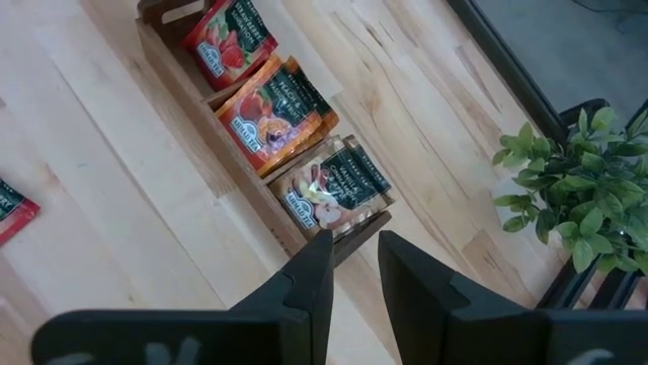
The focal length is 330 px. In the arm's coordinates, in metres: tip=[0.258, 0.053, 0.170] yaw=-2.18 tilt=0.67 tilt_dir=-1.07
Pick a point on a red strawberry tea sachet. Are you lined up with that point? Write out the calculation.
Red strawberry tea sachet: at (230, 42)
Spot straight below the gripper: (265, 254)
Offset right in the picture ≈ -0.043 m
Offset up in the picture ≈ 0.172 m
Picture right, in the arm's axes = (cos(yaw), sin(yaw)) = (cos(-2.18), sin(-2.18)) = (-0.572, -0.820)
Picture up, in the arm's axes = (-sin(yaw), cos(yaw)) = (0.820, -0.572)
Move = offset right · picture right + offset up · picture up = -0.043 · (-0.572, -0.820) + 0.172 · (0.820, -0.572) = (0.166, -0.063) m
Target = tip + move = (0.258, 0.053) + (0.166, -0.063) = (0.424, -0.010) m
Distance to move = √(0.166² + (-0.063)²) = 0.178 m
Lined up (within 0.02 m)? 0.178 ≥ 0.02, so no
